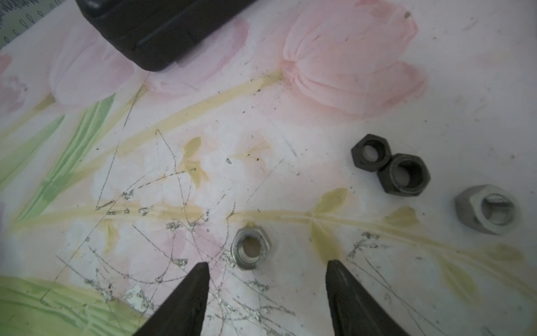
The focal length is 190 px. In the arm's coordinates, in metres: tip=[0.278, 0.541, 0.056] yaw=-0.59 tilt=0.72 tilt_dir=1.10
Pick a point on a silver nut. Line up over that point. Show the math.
Silver nut: at (251, 248)
Going straight down, the gripper lands at: (272, 258)
Offset right in the picture: about -0.013 m
Offset up in the picture: about 0.006 m
Picture right, in the arm's axes = (cos(yaw), sin(yaw)) = (cos(-0.59), sin(-0.59)) = (0.831, -0.556)
Picture up, in the arm's axes = (-sin(yaw), cos(yaw)) = (0.556, 0.831)
Move = offset right * picture right + offset up * picture up = -0.013 * (0.831, -0.556) + 0.006 * (0.556, 0.831) = (-0.007, 0.012) m
Target = tip + move = (0.278, 0.541) + (-0.007, 0.012) = (0.271, 0.553) m
Distance to move = sqrt((-0.007)^2 + 0.012^2) = 0.014 m
Lined up to begin with (within 0.02 m)? 0.014 < 0.02, so yes
